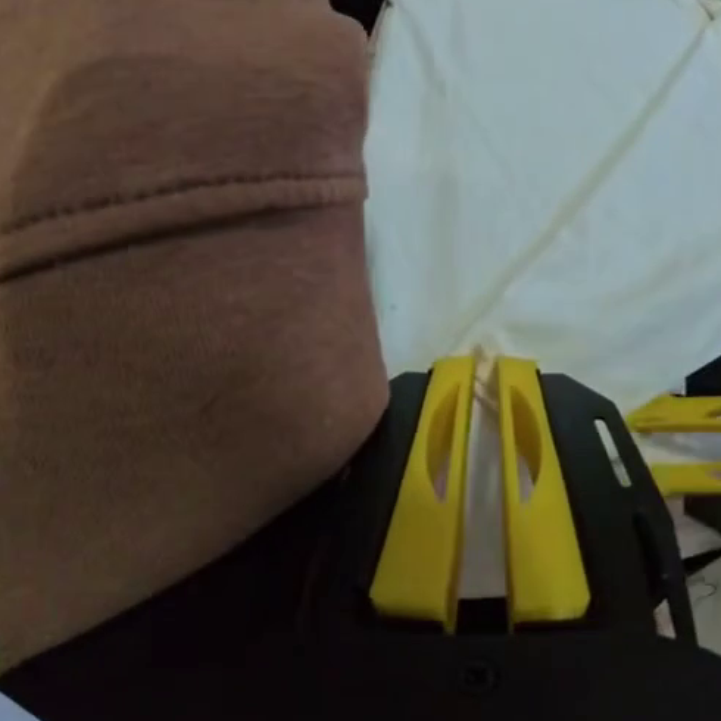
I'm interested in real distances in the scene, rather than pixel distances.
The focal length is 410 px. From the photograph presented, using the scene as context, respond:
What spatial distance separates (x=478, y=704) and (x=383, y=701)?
0.013 meters

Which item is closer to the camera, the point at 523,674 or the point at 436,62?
the point at 523,674

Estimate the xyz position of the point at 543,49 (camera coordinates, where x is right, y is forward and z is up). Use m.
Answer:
(0.121, 0.236, 0.238)

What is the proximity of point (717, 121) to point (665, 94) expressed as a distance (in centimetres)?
7.6

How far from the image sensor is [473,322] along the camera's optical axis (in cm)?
18.6

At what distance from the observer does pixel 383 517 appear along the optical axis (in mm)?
78

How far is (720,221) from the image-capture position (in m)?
0.223

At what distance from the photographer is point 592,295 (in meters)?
0.196

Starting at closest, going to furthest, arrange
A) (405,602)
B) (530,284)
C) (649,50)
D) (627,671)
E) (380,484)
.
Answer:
(627,671) < (405,602) < (380,484) < (530,284) < (649,50)

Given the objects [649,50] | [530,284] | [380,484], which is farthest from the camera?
[649,50]

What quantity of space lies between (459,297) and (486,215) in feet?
0.165

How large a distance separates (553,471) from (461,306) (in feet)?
0.398

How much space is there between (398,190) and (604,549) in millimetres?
184

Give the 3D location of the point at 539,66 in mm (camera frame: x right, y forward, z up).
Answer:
(113, 230, 213)

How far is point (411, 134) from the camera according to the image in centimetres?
20.5

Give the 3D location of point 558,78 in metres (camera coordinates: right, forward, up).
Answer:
(0.128, 0.230, 0.205)

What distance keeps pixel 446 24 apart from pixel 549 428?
0.947 ft

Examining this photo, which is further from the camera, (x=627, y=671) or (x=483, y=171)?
(x=483, y=171)

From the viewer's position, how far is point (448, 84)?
0.216 m

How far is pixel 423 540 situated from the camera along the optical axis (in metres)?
0.071

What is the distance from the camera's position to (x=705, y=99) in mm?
258

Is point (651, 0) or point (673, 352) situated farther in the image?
point (651, 0)

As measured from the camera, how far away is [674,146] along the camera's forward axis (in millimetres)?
232
